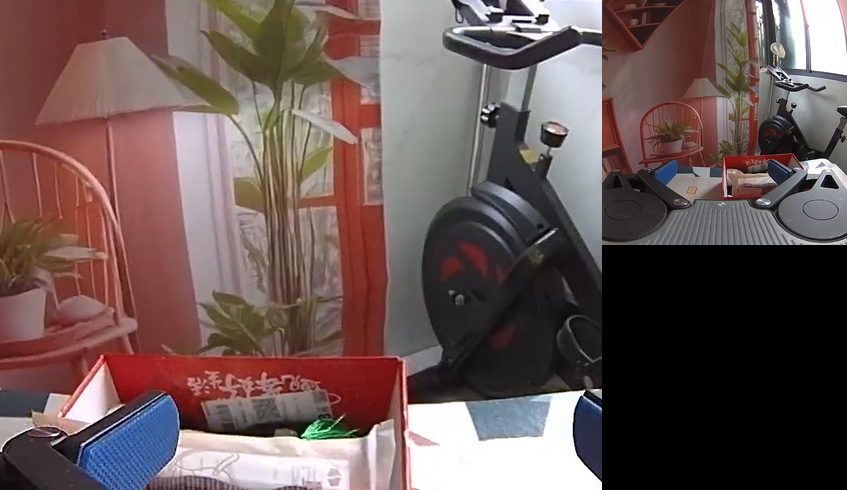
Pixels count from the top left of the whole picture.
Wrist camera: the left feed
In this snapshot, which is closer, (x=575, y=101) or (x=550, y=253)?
(x=550, y=253)

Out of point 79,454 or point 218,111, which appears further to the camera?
point 218,111

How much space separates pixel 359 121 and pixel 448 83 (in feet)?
1.788

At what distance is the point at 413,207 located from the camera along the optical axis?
1.592 metres

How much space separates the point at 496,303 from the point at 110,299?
791 millimetres

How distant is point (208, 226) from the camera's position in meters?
1.068

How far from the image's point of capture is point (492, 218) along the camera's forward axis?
126.8cm

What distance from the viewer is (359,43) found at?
41.98 inches

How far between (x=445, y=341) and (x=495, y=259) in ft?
1.048

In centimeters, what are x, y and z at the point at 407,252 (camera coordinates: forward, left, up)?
(161.8, -28.4, -2.1)

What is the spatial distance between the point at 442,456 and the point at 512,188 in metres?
0.764

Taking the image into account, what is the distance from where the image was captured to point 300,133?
107.6 centimetres

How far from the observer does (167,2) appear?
0.919 m

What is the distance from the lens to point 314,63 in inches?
41.18

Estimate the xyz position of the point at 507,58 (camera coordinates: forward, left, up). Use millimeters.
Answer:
(855, -307, 285)

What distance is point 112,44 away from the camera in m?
0.906

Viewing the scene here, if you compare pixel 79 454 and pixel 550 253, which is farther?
pixel 550 253
